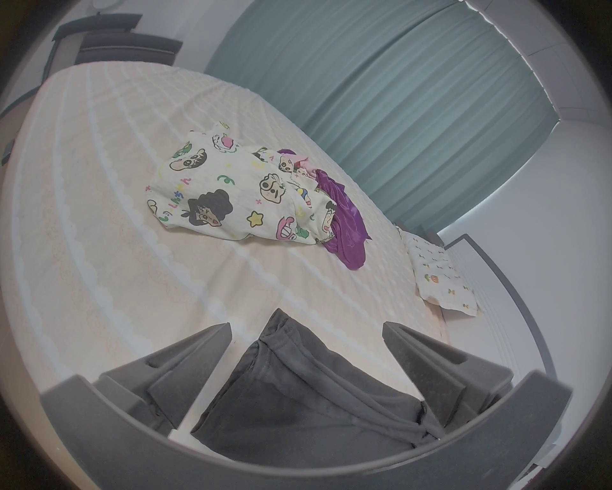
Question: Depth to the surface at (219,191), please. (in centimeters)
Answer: Around 17.7 centimeters.

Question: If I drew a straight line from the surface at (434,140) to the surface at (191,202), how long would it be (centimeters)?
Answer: Around 171.5 centimeters.

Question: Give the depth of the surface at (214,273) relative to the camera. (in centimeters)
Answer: Around 17.1 centimeters.

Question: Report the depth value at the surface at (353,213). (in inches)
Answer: Around 15.9 inches.

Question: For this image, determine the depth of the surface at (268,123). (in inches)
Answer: Around 25.3 inches.

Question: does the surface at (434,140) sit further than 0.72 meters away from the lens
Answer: Yes.

